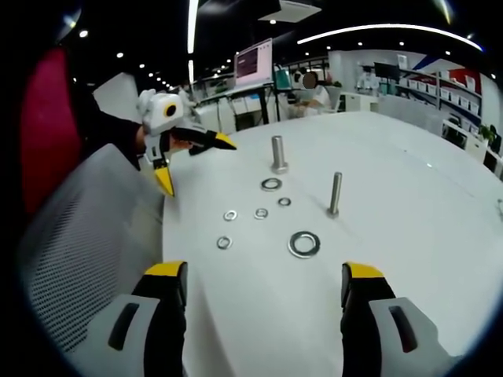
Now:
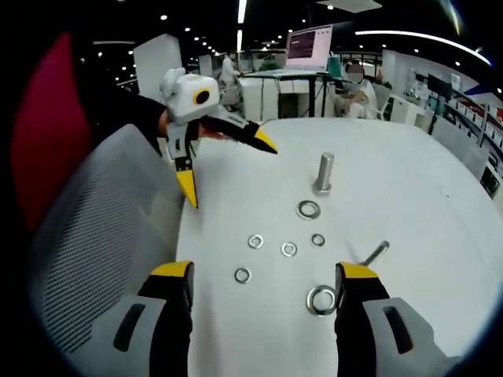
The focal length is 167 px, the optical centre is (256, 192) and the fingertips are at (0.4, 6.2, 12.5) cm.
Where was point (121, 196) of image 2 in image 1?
[105, 209]
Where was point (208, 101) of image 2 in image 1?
[175, 114]
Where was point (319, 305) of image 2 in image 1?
[301, 248]
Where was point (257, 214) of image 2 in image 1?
[227, 196]
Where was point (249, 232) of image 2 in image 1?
[223, 209]
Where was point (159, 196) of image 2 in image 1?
[138, 210]
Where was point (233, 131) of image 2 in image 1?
[197, 137]
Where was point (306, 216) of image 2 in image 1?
[270, 188]
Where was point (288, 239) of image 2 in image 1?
[258, 206]
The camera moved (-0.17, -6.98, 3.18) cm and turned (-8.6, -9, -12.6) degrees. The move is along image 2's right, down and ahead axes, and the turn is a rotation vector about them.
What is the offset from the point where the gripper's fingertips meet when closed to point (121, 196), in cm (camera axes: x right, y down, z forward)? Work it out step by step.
Match in image 1: (105, 209)
Lens distortion: too large to triangulate
Depth ≈ 15.8 cm
Right of the camera ≈ -16.9 cm
Down from the camera ≈ 0.5 cm
From the fingertips = (right, down, depth) - fingertips = (-16.9, 0.5, 15.8) - (0.4, 6.2, 12.5) = (-17.3, -5.7, 3.3) cm
Between the fingers? no
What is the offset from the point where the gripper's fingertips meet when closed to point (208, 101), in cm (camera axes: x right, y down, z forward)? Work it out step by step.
Match in image 1: (175, 114)
Lens distortion: too large to triangulate
Depth ≈ 19.2 cm
Right of the camera ≈ -6.4 cm
Down from the camera ≈ -12.1 cm
From the fingertips = (right, down, depth) - fingertips = (-6.4, -12.1, 19.2) - (0.4, 6.2, 12.5) = (-6.8, -18.3, 6.7) cm
Between the fingers? no
